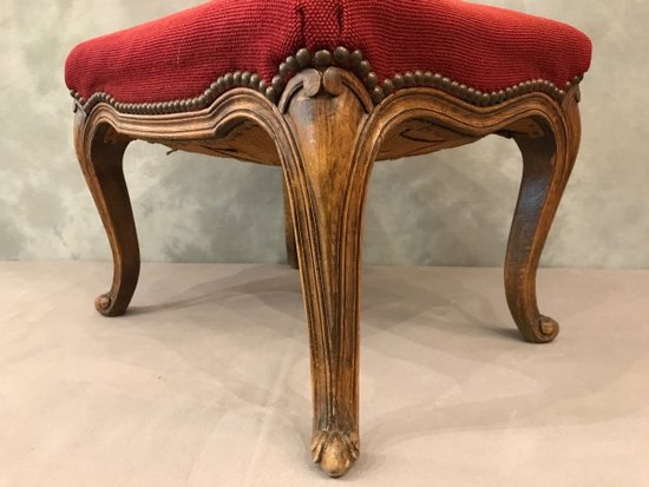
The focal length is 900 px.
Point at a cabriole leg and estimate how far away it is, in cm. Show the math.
Location: (110, 206)
Endpoints: (79, 110), (124, 310)
Size in the image = √((124 − 79)² + (310 − 110)²) = 205 px
Real size ≈ 27.0 cm
Depth = focal length × real size / size in the image = 900 × 27.0 / 205 = 118.5 cm
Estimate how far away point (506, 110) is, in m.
0.92
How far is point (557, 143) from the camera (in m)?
1.03
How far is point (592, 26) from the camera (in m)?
1.52
